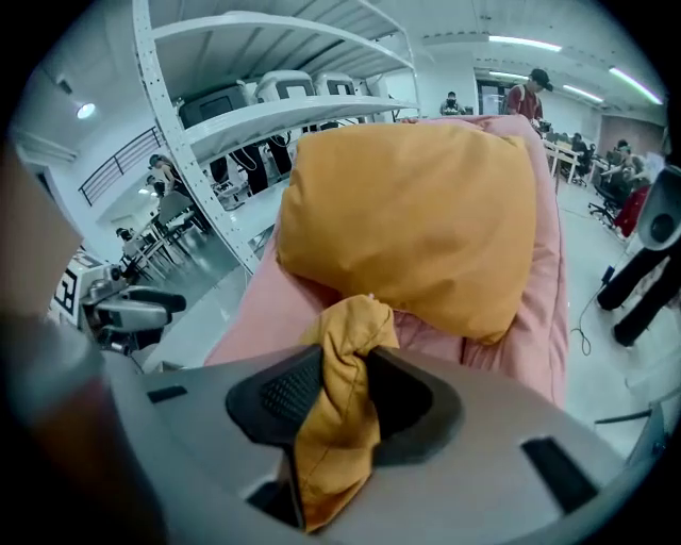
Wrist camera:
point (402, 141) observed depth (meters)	0.198
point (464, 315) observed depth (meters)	0.203
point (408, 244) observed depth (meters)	0.220
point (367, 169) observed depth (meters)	0.221
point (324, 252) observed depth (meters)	0.280
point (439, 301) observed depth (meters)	0.219
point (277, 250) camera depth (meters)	0.373
